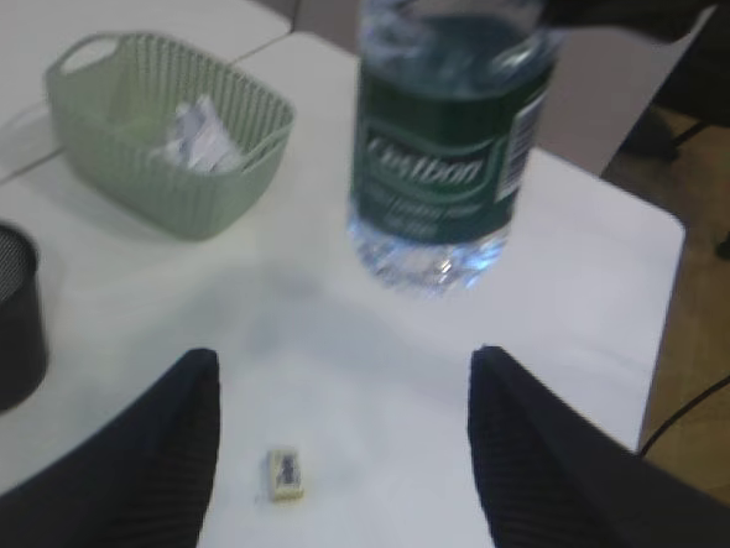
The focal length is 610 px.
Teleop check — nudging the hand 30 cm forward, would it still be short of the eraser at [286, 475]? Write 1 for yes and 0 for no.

0

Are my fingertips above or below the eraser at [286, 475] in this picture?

above

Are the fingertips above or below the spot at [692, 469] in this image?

above

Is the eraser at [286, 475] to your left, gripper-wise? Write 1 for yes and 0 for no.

1

